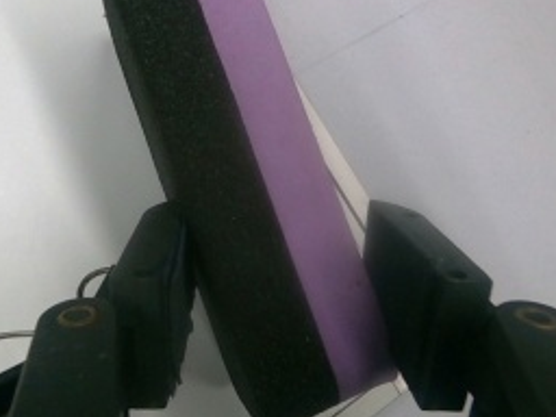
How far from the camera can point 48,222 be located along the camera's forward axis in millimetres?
123

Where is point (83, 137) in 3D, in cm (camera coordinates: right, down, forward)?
(-5.5, -2.0, 12.9)

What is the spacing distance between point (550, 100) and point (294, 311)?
155 mm

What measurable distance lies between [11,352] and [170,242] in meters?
0.066

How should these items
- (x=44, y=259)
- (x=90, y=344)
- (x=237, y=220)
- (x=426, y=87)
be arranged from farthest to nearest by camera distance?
(x=426, y=87) → (x=44, y=259) → (x=237, y=220) → (x=90, y=344)

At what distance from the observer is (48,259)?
121 mm

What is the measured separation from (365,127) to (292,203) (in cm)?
8.7

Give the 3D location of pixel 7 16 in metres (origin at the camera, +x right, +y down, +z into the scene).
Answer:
(-0.077, -0.055, 0.129)

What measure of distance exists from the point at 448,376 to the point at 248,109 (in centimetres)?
5.5

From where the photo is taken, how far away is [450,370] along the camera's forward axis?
78mm

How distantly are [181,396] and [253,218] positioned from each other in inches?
2.65

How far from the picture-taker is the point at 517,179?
0.176 metres

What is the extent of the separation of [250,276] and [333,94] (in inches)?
3.75

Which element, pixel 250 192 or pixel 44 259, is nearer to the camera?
pixel 250 192

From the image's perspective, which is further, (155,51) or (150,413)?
(150,413)

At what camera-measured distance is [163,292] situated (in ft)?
0.236

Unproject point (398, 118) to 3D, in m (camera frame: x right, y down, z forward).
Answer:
(0.041, -0.031, 0.167)

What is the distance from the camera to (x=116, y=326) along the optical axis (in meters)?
0.067

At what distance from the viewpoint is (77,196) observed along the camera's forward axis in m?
0.126

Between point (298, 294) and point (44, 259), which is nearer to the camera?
point (298, 294)

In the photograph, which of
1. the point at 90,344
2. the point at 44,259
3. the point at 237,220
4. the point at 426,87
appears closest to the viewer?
the point at 90,344

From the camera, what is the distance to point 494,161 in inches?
6.88

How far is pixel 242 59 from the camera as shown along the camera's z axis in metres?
0.083
